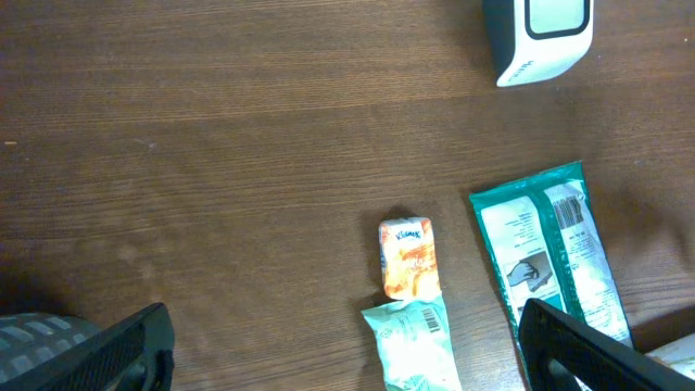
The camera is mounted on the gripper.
Operator: If this photo were flipped upside down, would the pale green packet seen at (408, 324) appear above the barcode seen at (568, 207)?
Robot: yes
Operator: Treating the picture as a map oriented with north at the top, which is further south: the barcode or the pale green packet seen at (408, 324)?
Robot: the pale green packet
Operator: If the pale green packet seen at (408, 324) slid into the barcode, which way would the barcode get knocked from the camera's view, right or left?
Robot: right
Operator: Looking from the camera, should the label 'the barcode is on the right of the pale green packet seen at (408, 324)' be rejected?
Robot: no
